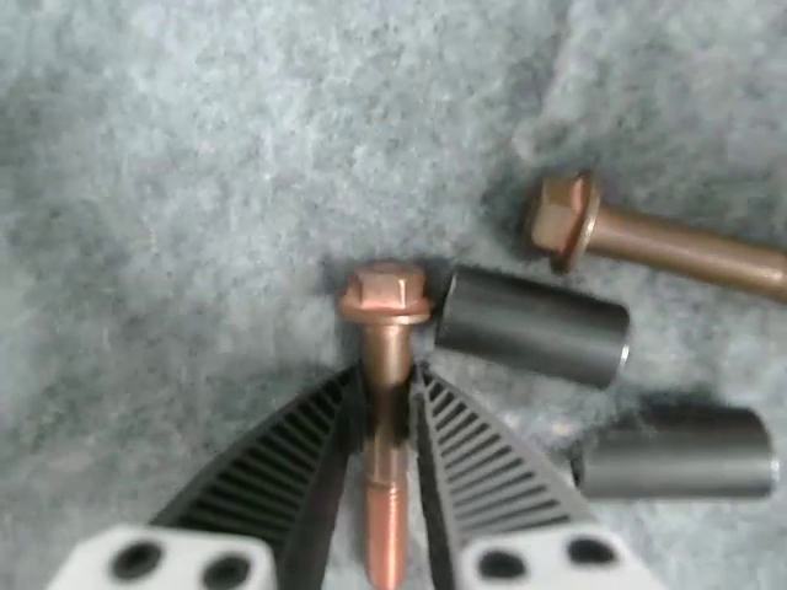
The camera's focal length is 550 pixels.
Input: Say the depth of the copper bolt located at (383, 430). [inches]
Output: 4.4 inches.
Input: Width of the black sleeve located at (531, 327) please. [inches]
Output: 0.7 inches.
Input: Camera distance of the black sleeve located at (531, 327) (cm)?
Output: 10.2 centimeters.
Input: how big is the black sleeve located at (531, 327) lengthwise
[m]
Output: 0.034 meters.
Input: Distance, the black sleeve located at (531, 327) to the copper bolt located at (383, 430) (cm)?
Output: 3.6 centimeters.
